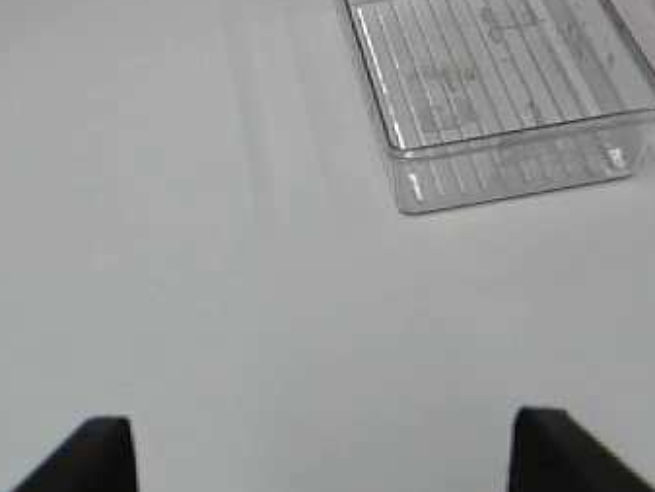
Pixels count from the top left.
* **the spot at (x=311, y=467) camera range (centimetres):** 39
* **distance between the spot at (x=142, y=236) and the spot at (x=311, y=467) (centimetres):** 15
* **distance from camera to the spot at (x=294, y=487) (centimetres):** 38
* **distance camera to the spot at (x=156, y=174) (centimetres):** 50
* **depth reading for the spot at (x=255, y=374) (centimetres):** 42
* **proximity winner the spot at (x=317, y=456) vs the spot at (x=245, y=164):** spot at (x=317, y=456)
